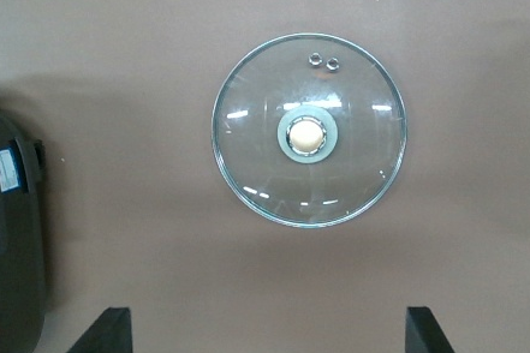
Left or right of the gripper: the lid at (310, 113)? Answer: Right.
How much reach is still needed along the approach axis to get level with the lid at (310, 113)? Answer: 15.0 in.
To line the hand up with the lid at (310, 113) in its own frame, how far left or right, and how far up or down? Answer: Right by 0.9 in / up by 2.4 in.
